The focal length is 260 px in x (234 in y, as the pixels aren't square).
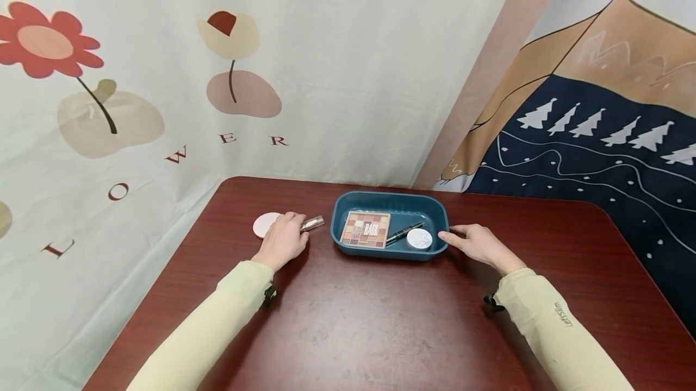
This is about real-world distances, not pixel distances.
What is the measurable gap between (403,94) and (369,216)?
0.30 meters

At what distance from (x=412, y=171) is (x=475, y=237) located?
239 millimetres

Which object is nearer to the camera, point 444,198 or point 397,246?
point 397,246

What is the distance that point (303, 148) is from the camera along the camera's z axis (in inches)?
23.76

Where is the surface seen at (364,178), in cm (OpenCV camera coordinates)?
(1.9, -4.8, 67.7)

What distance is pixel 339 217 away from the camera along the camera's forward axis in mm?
590

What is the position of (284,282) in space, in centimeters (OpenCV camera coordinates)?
(-14.7, 19.5, 51.3)

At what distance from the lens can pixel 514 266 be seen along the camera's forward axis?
414mm

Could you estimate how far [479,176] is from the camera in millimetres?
636

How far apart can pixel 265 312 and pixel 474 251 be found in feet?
1.31

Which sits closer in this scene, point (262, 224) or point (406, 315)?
point (406, 315)

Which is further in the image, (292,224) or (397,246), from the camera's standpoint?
(397,246)

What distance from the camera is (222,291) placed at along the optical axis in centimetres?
38.7

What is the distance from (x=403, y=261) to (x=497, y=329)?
21.0cm

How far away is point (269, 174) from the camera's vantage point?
68.9 cm

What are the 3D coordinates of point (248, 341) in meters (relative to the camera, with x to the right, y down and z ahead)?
(-0.192, 0.284, 0.448)

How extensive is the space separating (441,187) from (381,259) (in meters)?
0.27

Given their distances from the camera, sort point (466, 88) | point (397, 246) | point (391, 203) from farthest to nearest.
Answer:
point (391, 203) > point (397, 246) > point (466, 88)

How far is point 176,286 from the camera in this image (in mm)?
506

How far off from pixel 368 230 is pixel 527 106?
41.1cm

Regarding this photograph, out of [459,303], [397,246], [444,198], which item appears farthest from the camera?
[444,198]

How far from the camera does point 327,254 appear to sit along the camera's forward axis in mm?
559

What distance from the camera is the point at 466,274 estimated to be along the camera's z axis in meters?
0.54
